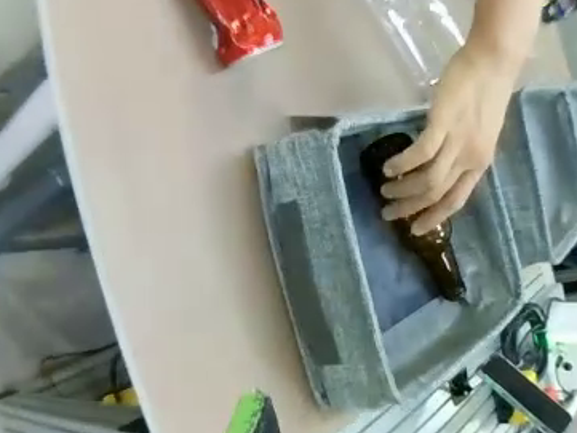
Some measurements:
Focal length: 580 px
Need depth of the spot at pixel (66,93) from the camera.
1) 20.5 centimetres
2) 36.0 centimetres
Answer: 2
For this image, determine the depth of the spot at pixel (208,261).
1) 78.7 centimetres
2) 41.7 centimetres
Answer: 2
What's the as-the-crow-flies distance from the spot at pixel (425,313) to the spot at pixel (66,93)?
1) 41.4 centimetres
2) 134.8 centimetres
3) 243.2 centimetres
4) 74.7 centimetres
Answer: 1
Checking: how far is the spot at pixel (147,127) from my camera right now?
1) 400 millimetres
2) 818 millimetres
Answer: 1
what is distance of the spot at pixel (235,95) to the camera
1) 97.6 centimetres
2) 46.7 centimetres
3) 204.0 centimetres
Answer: 2
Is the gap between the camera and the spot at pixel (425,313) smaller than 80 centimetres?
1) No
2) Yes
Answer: 2
